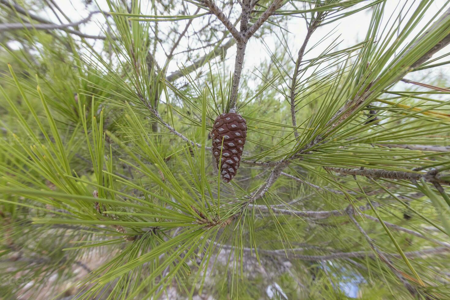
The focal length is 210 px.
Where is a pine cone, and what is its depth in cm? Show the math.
Location: (230, 143)
Edges: (227, 181), (230, 112)
Size in the image = √((230 - 227)² + (181 - 112)²) = 69 px
Real size ≈ 8.2 cm
Distance from the camera = focal length · real size / size in the image = 210 · 8.2 / 69 = 25.0 cm
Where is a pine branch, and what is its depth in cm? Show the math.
Location: (311, 212)
Edges: (251, 205), (380, 205)
Size in the image = 380 - 251 = 129 px
Real size ≈ 25.3 cm
Distance from the camera = focal length · real size / size in the image = 210 · 25.3 / 129 = 41.2 cm
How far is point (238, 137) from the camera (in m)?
0.246
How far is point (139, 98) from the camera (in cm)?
31.8
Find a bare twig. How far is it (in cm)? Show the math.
Location: (342, 253)
Edges: (219, 246), (444, 253)
Size in the image = √((444 - 219)² + (253 - 246)²) = 225 px
Real size ≈ 44.6 cm
Distance from the camera = focal length · real size / size in the image = 210 · 44.6 / 225 = 41.6 cm
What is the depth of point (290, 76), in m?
0.327
